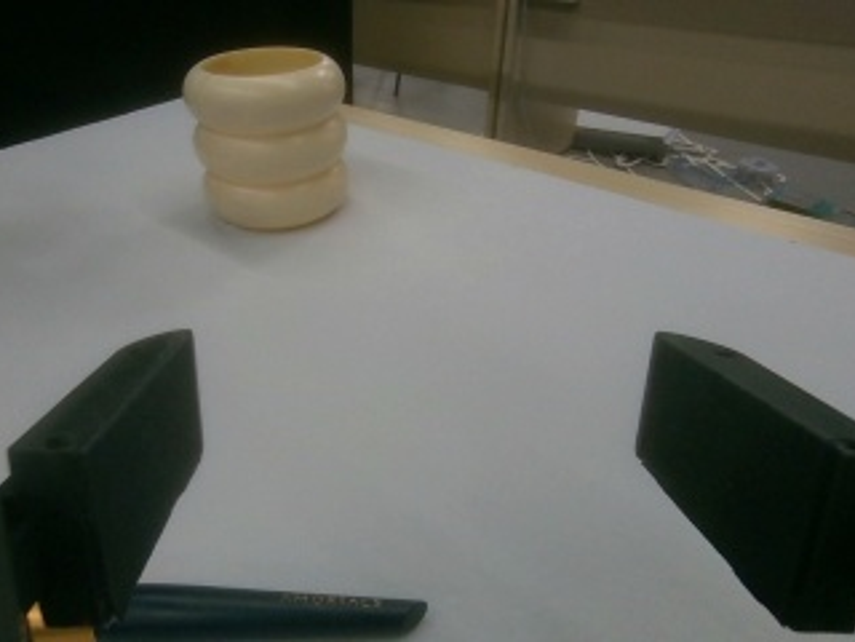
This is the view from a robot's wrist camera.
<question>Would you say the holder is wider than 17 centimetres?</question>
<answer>no</answer>
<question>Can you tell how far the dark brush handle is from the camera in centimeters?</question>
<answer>It's 17.8 centimetres away.</answer>
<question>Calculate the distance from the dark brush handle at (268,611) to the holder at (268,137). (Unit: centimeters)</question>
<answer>They're about 27.0 centimetres apart.</answer>
